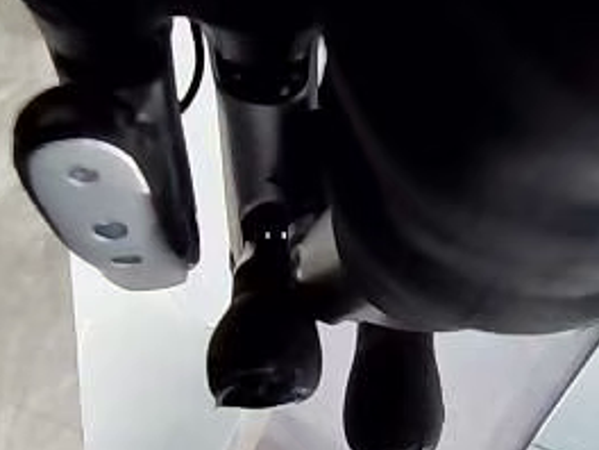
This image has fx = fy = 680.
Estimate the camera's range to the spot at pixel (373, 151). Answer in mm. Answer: Roughly 71 millimetres from the viewpoint.
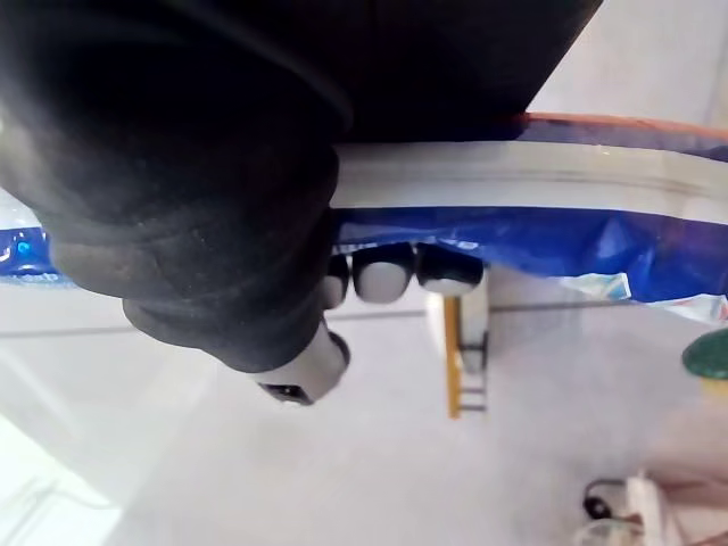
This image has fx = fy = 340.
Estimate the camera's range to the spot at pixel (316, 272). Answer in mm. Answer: Roughly 77 millimetres from the viewpoint.
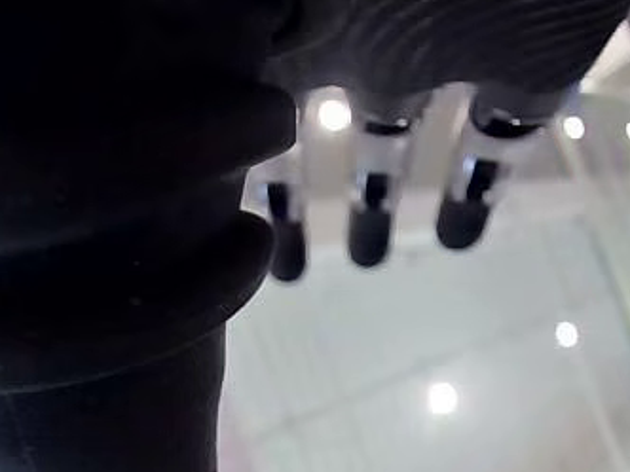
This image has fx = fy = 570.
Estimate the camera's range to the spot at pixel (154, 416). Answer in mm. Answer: Roughly 73 millimetres from the viewpoint.
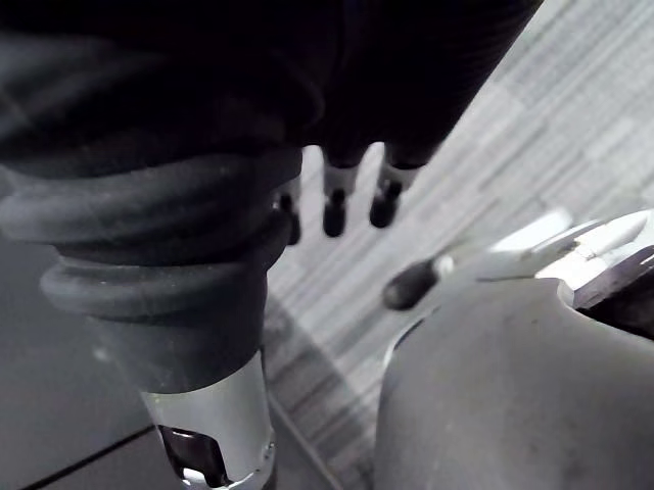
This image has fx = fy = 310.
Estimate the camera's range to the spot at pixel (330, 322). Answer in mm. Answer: Roughly 616 millimetres from the viewpoint.
